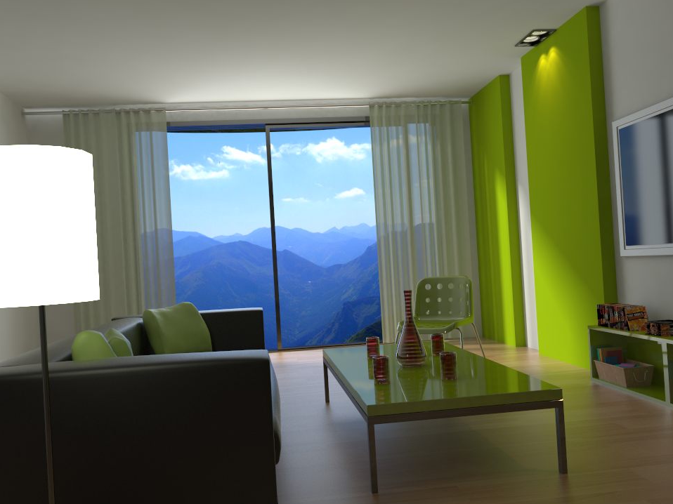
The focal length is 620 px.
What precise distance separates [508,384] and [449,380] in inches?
10.9

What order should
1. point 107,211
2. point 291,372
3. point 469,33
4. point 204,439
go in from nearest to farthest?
1. point 204,439
2. point 469,33
3. point 291,372
4. point 107,211

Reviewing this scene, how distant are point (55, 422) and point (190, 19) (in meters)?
3.20

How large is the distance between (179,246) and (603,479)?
1078 centimetres

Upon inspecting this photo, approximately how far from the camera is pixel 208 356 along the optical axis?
2000mm

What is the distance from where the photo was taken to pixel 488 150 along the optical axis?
21.0 feet

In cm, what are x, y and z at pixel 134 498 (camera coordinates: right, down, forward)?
(-62, 76, 191)

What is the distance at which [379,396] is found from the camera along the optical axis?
2.58m

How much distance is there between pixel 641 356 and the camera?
4129mm

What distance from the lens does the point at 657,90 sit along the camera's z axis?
153 inches

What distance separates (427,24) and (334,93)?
187 centimetres

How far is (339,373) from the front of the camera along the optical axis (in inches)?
128

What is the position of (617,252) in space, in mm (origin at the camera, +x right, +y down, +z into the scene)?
(1982, 3, 4394)

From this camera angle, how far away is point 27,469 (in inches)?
73.4

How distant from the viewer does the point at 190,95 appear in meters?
6.14

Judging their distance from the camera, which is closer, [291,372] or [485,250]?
[291,372]

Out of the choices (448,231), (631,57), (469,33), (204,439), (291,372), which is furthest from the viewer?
(448,231)

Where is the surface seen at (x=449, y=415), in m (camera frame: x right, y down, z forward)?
(0.45, 0.65, 2.48)

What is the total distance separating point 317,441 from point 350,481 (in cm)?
64

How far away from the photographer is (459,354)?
3571 millimetres

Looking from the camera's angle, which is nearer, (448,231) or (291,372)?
(291,372)

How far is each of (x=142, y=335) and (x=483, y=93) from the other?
4.33 meters

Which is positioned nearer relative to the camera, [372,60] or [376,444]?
[376,444]
